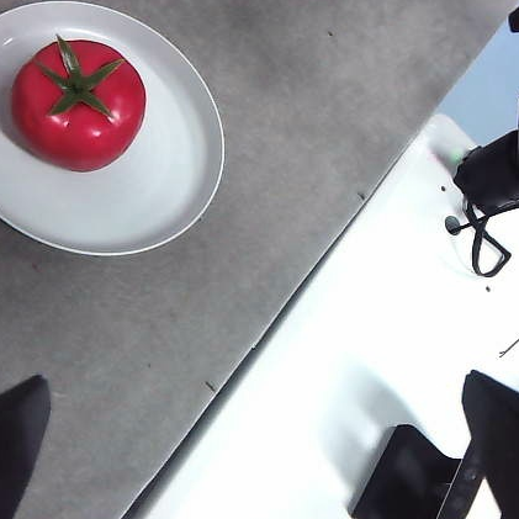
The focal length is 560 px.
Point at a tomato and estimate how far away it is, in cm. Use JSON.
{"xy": [78, 95], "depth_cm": 34.2}
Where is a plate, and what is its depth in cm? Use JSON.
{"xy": [123, 208], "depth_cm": 39.2}
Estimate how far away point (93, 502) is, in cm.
33.9
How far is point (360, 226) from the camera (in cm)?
48.9
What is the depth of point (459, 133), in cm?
58.1
